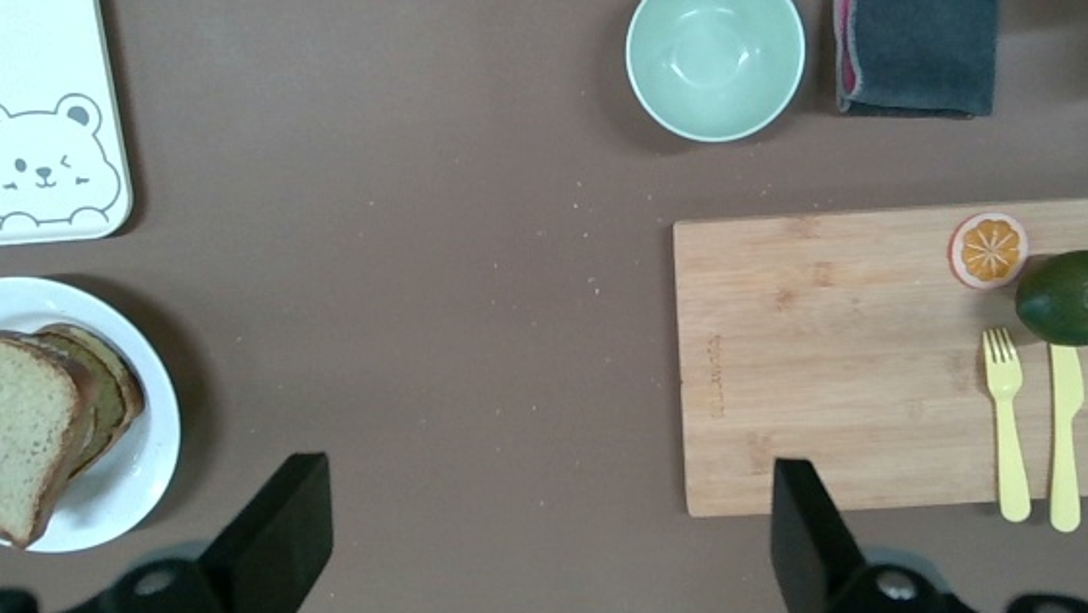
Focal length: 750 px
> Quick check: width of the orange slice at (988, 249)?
5.6 cm.
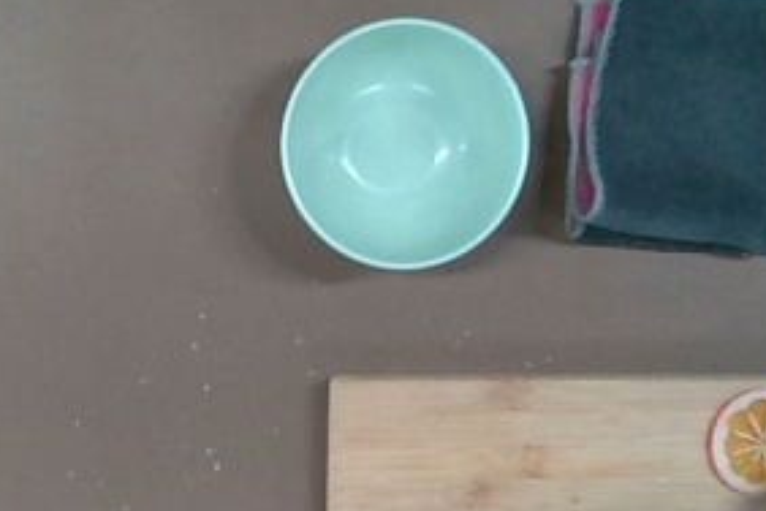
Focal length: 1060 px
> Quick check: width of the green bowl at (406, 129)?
12.1 cm.
